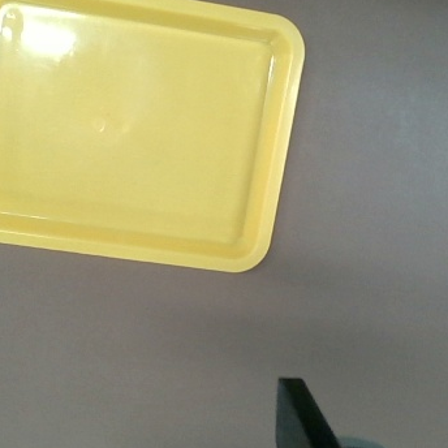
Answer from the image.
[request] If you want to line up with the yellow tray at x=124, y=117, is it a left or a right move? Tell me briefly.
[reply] Left for the yellow tray.
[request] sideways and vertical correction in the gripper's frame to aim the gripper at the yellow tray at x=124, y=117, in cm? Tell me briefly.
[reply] It's 3.1 centimetres to the left and 10.7 centimetres up.
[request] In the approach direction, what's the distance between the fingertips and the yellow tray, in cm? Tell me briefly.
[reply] About 38.0 centimetres.
